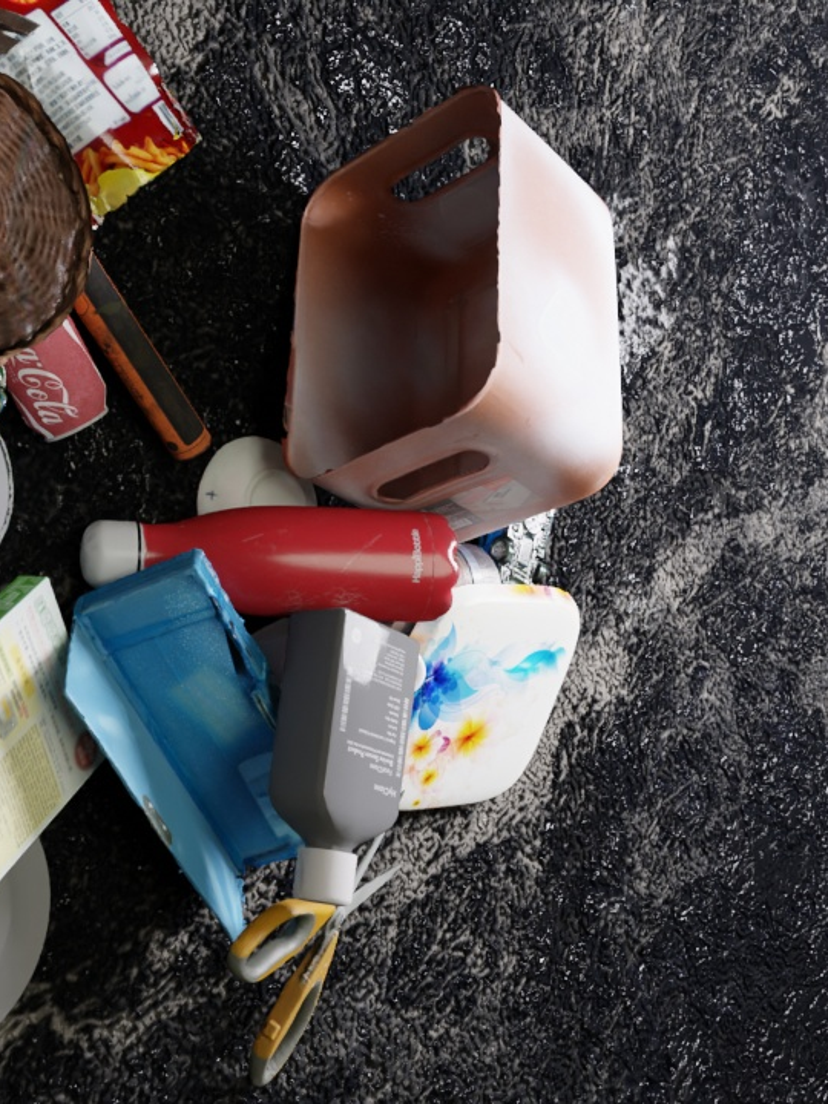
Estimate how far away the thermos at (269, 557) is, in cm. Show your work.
Edge pixels: (79, 552), (460, 569)
Real size across the view ≈ 24.4 cm
Size in the image = √((460 − 79)² + (569 − 552)²) = 381 px
Focal length ≈ 1410 px
Depth = focal length × real size / size in the image = 1410 × 24.4 / 381 = 90.3 cm
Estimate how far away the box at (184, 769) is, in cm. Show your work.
Edge pixels: (114, 581), (280, 862)
Real size across the view ≈ 20.0 cm
Size in the image = √((280 − 114)² + (862 − 581)²) = 326 px
Depth = focal length × real size / size in the image = 1410 × 20.0 / 326 = 86.5 cm
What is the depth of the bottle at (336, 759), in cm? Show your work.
Edge pixels: (359, 614), (317, 902)
Real size across the view ≈ 18.0 cm
Size in the image = √((359 − 317)² + (902 − 614)²) = 291 px
Depth = focal length × real size / size in the image = 1410 × 18.0 / 291 = 87.2 cm
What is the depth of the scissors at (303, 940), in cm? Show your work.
Edge pixels: (387, 828), (249, 1072)
Real size across the view ≈ 18.4 cm
Size in the image = √((387 − 249)² + (1072 − 828)²) = 280 px
Depth = focal length × real size / size in the image = 1410 × 18.4 / 280 = 92.7 cm
